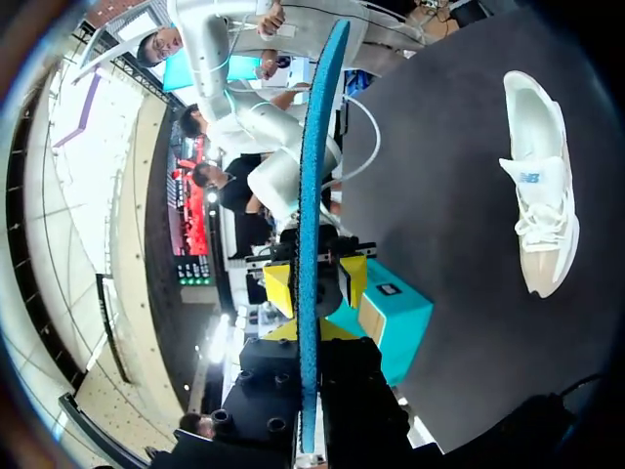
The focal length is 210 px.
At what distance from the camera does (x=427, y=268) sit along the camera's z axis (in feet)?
1.43

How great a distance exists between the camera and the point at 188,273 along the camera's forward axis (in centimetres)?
582.6

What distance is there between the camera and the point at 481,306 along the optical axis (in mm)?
270

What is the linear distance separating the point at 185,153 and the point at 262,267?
6.78m

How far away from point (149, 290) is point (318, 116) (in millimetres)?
6468

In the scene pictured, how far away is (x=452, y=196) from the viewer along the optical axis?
347 mm

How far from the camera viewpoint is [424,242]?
44.4 centimetres

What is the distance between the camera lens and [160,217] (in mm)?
4901

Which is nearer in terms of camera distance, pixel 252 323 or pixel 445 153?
pixel 445 153

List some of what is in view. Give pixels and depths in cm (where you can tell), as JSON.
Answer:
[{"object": "shoe", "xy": [538, 186]}, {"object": "insole", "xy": [313, 146], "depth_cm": 6.6}]

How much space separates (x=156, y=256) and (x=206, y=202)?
2.30m

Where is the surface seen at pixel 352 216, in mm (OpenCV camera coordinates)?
(175, -96, 863)

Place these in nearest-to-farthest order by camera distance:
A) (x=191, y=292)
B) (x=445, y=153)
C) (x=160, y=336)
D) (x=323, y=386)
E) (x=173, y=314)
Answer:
(x=323, y=386), (x=445, y=153), (x=160, y=336), (x=173, y=314), (x=191, y=292)

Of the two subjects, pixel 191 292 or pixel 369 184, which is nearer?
pixel 369 184

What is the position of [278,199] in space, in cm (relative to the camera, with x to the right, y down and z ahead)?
(-5.5, -6.8, 35.0)

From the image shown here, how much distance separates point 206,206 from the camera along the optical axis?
585.6 centimetres

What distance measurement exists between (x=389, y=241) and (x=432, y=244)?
185mm

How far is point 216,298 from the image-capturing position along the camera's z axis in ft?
20.29
